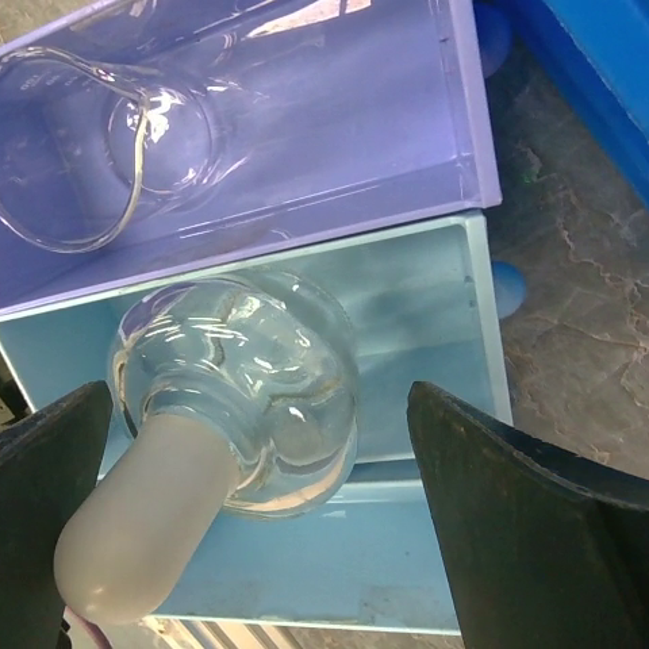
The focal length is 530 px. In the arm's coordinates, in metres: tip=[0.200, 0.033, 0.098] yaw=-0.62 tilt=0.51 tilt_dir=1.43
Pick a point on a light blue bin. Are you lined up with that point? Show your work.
Light blue bin: pixel (354, 564)
Spot straight below the gripper: (257, 399)
Offset right in the picture ≈ 0.031 m
Offset up in the picture ≈ -0.112 m
Picture right, in the arm's axes = (cos(yaw), sin(yaw)) = (cos(-0.62), sin(-0.62)) = (0.814, -0.581)
Picture up, in the arm's axes = (-sin(yaw), cos(yaw)) = (0.581, 0.814)
Move = offset right * picture right + offset up * picture up = 0.031 * (0.814, -0.581) + (-0.112) * (0.581, 0.814) = (-0.040, -0.109) m
Target = tip + move = (0.200, 0.033) + (-0.040, -0.109) = (0.160, -0.076) m
Distance to move = sqrt((-0.040)^2 + (-0.109)^2) = 0.116 m
Lined up (within 0.02 m)? 0.116 >= 0.02, so no
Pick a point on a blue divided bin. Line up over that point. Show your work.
Blue divided bin: pixel (622, 57)
Spot straight below the gripper: (257, 399)
Offset right in the picture ≈ 0.072 m
Offset up in the picture ≈ 0.086 m
Picture right, in the arm's axes = (cos(yaw), sin(yaw)) = (cos(-0.62), sin(-0.62)) = (0.814, -0.581)
Picture up, in the arm's axes = (-sin(yaw), cos(yaw)) = (0.581, 0.814)
Move = offset right * picture right + offset up * picture up = 0.072 * (0.814, -0.581) + 0.086 * (0.581, 0.814) = (0.109, 0.028) m
Target = tip + move = (0.200, 0.033) + (0.109, 0.028) = (0.309, 0.061) m
Distance to move = sqrt(0.109^2 + 0.028^2) = 0.113 m
Lined up to begin with (within 0.02 m)? 0.113 >= 0.02, so no
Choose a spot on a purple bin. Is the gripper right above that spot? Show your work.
Purple bin: pixel (372, 131)
Spot straight below the gripper: (257, 399)
Offset right in the picture ≈ 0.022 m
Offset up in the picture ≈ 0.066 m
Picture right, in the arm's axes = (cos(yaw), sin(yaw)) = (cos(-0.62), sin(-0.62)) = (0.814, -0.581)
Picture up, in the arm's axes = (-sin(yaw), cos(yaw)) = (0.581, 0.814)
Move = offset right * picture right + offset up * picture up = 0.022 * (0.814, -0.581) + 0.066 * (0.581, 0.814) = (0.056, 0.041) m
Target = tip + move = (0.200, 0.033) + (0.056, 0.041) = (0.256, 0.074) m
Distance to move = sqrt(0.056^2 + 0.041^2) = 0.069 m
Lined up (within 0.02 m)? 0.069 >= 0.02, so no
